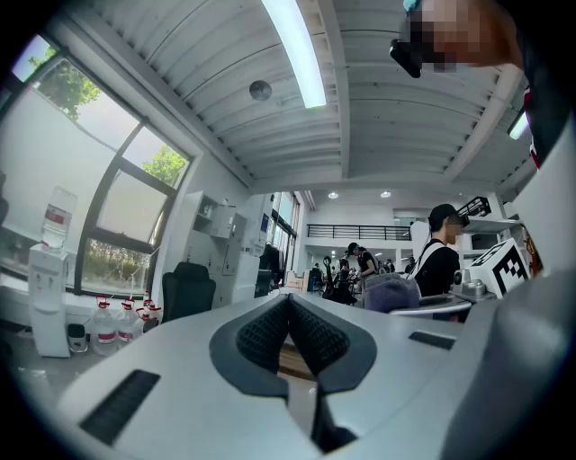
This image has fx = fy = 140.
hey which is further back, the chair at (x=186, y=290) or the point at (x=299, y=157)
The point at (x=299, y=157).
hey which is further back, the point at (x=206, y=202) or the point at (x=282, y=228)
The point at (x=282, y=228).
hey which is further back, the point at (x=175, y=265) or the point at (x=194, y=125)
The point at (x=194, y=125).
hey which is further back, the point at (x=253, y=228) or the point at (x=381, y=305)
The point at (x=253, y=228).
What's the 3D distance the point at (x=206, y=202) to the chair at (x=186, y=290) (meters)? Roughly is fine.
1.1 metres.
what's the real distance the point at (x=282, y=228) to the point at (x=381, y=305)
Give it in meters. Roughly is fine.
5.3 metres.
